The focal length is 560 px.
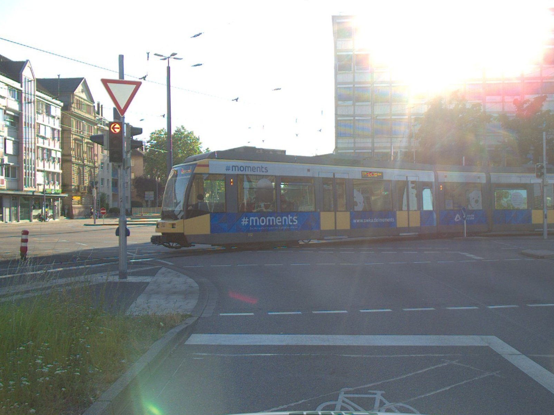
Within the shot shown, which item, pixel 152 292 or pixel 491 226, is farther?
pixel 491 226

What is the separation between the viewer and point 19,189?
70973 millimetres

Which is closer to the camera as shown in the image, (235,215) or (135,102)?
(135,102)

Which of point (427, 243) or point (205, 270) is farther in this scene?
point (427, 243)

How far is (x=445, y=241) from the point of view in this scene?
22.5 metres

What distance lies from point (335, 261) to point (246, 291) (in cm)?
592

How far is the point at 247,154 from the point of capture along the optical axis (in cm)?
1956

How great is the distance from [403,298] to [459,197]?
68.2 feet

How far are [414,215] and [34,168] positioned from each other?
60848 mm

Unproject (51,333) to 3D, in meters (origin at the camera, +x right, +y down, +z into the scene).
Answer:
(-1.96, 1.05, 4.98)

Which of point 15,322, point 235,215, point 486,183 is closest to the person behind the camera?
point 15,322

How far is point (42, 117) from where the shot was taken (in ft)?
254

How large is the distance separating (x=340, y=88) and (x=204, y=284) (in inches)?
1835

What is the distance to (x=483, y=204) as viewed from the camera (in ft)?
86.6

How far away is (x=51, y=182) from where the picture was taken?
7955 cm

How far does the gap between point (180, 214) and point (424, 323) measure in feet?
39.2

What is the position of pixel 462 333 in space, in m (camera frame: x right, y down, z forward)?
(2.30, 1.49, 6.82)

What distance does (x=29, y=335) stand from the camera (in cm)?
510

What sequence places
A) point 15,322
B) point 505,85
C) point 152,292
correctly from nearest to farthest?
point 15,322, point 152,292, point 505,85

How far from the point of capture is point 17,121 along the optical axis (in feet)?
232

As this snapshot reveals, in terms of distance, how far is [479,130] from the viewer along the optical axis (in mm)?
46222

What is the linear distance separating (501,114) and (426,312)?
46.9m

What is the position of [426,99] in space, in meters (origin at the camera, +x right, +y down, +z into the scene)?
(14.57, -10.13, 54.07)
